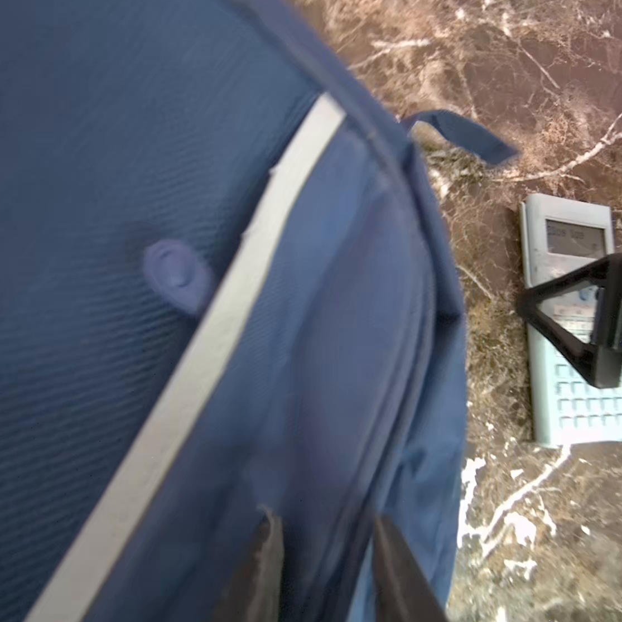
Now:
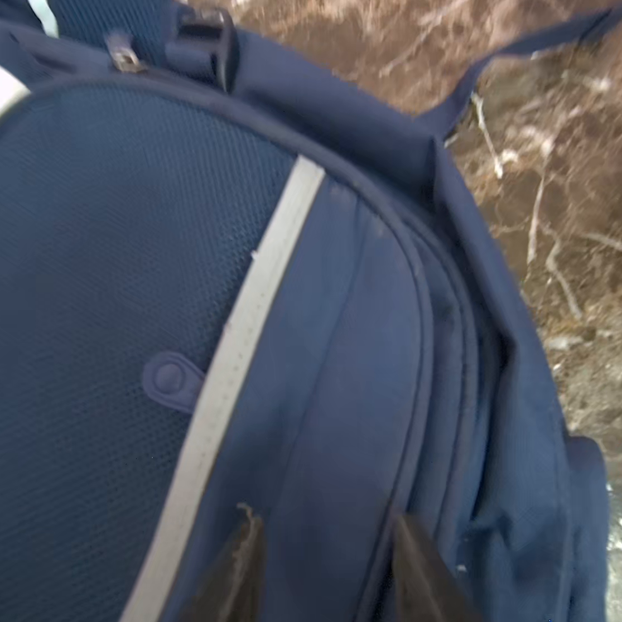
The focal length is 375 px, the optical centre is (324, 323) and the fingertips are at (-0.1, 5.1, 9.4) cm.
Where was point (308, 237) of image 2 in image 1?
[322, 171]
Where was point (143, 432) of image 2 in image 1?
[137, 316]
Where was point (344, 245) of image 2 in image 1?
[351, 189]
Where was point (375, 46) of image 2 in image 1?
[334, 42]
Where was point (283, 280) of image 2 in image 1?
[295, 203]
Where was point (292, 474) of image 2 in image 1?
[280, 396]
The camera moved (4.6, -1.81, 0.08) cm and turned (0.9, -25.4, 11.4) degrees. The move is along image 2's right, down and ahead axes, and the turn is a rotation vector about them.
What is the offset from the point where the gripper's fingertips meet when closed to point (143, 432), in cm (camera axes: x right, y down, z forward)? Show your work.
Same point in image 1: (137, 316)
Lens distortion: small
Without the rotation = (137, 316) rotated by (-0.9, 25.4, -11.4) degrees = (318, 340)
Shift in x = 318 - 143 = 175 px
Pixels from centre = 318 - 324 = -6 px
Depth = (focal length * move right - pixels from centre * move ahead) / shift = (375 * 4.6 - (-6) * 0.08) / 175 = (1725 - (-0.48)) / 175 = 1725.48 / 175 = 9.9 cm
Right of the camera ≈ -4.8 cm
Down from the camera ≈ 2.7 cm
From the fingertips = (right, down, depth) - fingertips = (-4.8, 2.7, 9.9) - (-0.1, 5.1, 9.4) = (-4.7, -2.4, 0.5) cm
Between the fingers? no
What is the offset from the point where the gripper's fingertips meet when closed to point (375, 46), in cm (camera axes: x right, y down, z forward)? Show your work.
Same point in image 1: (334, 42)
Lens distortion: small
Without the rotation = (334, 42) rotated by (-0.9, 25.4, -11.4) degrees = (448, 15)
Shift in x = 448 - 375 = 73 px
Pixels from centre = 448 - 324 = 124 px
Depth = (focal length * move right - pixels from centre * move ahead) / shift = (375 * 4.6 - 124 * 0.08) / 73 = (1725 - 9.92) / 73 = 1715.08 / 73 = 23.5 cm
Right of the camera ≈ 3.2 cm
Down from the camera ≈ -16.3 cm
From the fingertips = (right, down, depth) - fingertips = (3.2, -16.3, 23.5) - (-0.1, 5.1, 9.4) = (3.3, -21.4, 14.1) cm
Between the fingers? no
